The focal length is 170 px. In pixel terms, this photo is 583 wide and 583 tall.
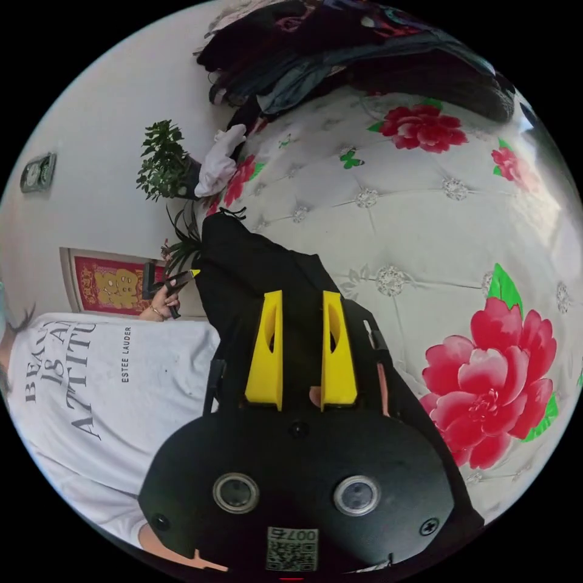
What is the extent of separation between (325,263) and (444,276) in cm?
14.6

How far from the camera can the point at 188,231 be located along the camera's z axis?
96.3 centimetres

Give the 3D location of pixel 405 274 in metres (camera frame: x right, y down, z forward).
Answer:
(0.118, -0.024, 0.155)

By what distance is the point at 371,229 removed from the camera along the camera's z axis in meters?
0.184

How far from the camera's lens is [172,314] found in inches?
17.33

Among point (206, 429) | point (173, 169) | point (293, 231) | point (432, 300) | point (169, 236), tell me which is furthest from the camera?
point (169, 236)

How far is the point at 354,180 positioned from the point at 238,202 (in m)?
0.353

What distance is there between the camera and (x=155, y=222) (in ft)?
2.882

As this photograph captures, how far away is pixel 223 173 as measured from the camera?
18.45 inches

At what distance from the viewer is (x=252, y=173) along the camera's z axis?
406 millimetres

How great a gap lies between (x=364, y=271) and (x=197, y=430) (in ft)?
0.656

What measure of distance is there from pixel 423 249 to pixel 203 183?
710 millimetres

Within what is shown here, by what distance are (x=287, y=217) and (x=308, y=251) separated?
0.296 ft

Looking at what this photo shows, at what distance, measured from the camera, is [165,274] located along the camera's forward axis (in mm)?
1014

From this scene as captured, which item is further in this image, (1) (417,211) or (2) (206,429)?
(1) (417,211)

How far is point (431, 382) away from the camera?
0.123 m

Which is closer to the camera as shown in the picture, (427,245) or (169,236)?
(427,245)

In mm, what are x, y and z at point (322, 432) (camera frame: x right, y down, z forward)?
(9, 42, 42)

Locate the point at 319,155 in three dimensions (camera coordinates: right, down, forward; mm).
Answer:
(49, -263, 250)

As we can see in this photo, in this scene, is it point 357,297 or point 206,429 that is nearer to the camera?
point 206,429

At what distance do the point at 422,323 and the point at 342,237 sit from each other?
14.1 centimetres

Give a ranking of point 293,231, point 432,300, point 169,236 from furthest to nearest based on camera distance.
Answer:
point 169,236
point 293,231
point 432,300

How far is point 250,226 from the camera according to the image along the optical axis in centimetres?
37.1
